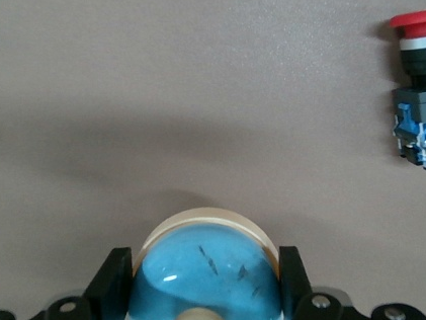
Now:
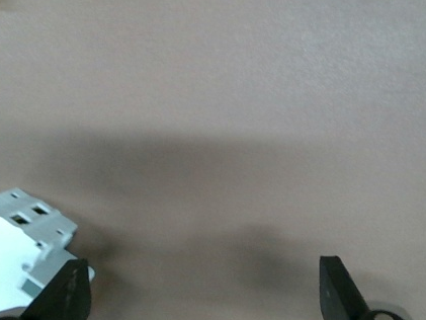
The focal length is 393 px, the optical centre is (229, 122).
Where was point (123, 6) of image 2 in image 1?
out of view
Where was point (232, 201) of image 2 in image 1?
[96, 44]
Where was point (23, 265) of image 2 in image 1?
out of view
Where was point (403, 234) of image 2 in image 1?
[261, 92]
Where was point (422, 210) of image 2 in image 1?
[281, 70]
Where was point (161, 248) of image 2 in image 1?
[19, 89]
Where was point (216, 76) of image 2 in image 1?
out of view
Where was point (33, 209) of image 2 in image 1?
out of view
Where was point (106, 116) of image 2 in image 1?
out of view
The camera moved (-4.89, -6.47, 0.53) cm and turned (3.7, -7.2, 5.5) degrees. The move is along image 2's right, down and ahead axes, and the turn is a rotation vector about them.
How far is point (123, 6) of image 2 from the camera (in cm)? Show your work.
Match in image 1: out of view, so can't triangulate
Estimated depth ≈ 21.3 cm
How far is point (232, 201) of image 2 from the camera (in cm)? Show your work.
Match in image 1: (96, 44)
Lens distortion: small
With the camera's turn undone = (96, 44) rotated by (-3.7, 7.2, -5.5) degrees = (145, 82)
Disparity in y = 82 − 201 = -119 px
Pixels from centre = 82 − 122 = -40 px
Depth = (focal length × move down − pixels from centre × move ahead) ÷ disparity = (393 × (-6.47) − (-40) × 0.53) ÷ (-119) = (-2542.71 − (-21.2)) ÷ (-119) = -2521.51 ÷ (-119) = 21.2 cm
